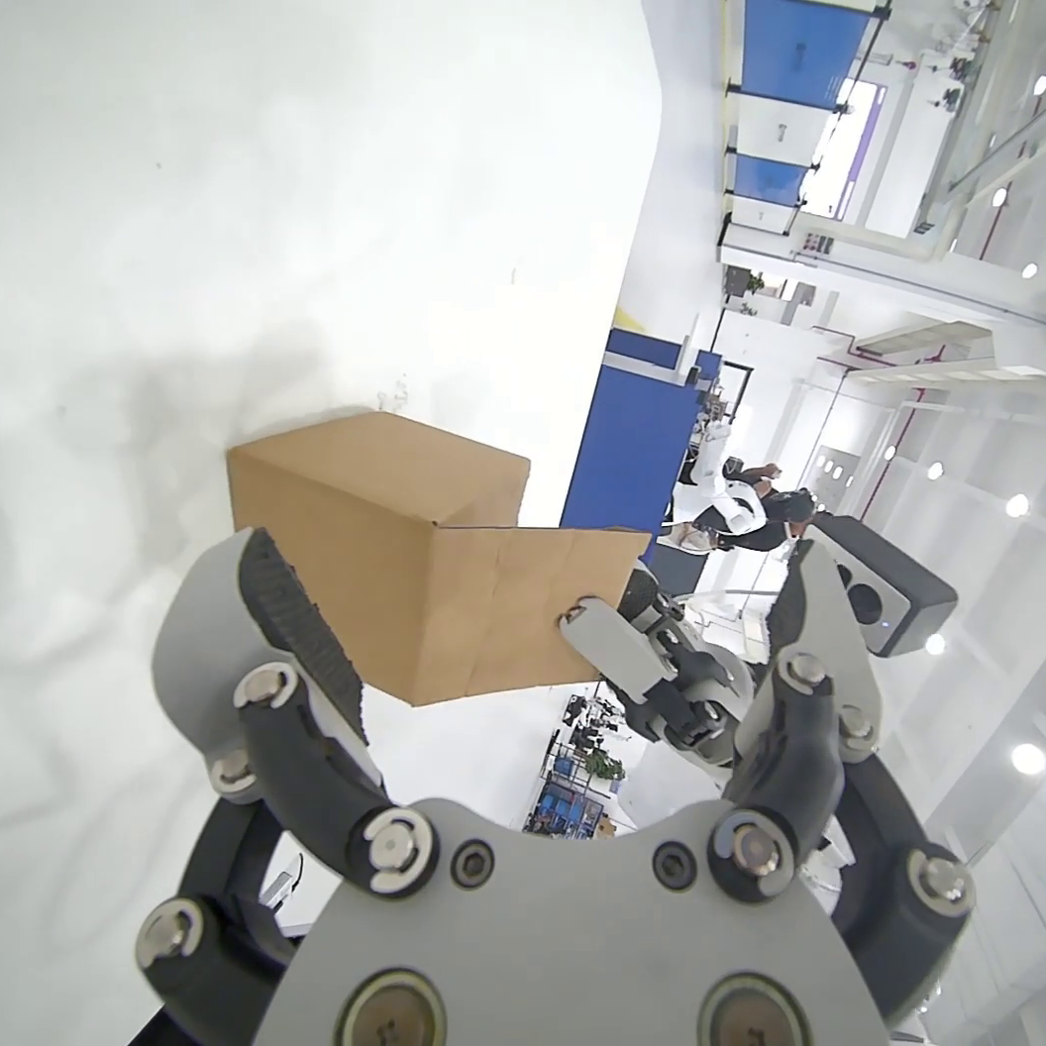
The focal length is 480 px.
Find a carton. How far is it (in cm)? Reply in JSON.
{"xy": [372, 527], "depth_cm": 15.3}
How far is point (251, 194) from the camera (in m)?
0.14
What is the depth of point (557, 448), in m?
0.53
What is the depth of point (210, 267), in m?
0.13
